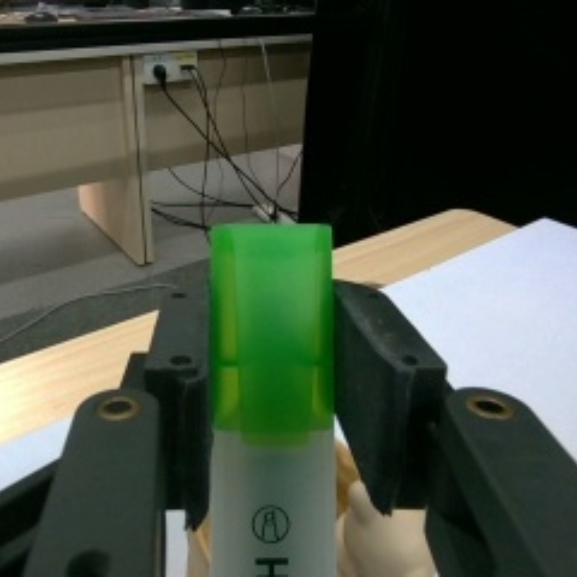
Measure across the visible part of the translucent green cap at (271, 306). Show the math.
Actual size: about 3.8 cm
Edge pixels: (271, 227), (271, 441)
Size in pixels = 441 - 227 = 214 px
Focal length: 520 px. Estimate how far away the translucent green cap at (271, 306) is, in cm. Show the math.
Distance = focal length * actual size / size in pixels = 520 * 3.8 / 214 = 9.2 cm
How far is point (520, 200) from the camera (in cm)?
107.5
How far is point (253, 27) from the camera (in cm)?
137.3
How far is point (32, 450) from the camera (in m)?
0.293
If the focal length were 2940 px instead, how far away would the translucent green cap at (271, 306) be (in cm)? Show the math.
Distance = focal length * actual size / size in pixels = 2940 * 3.8 / 214 = 52.2 cm
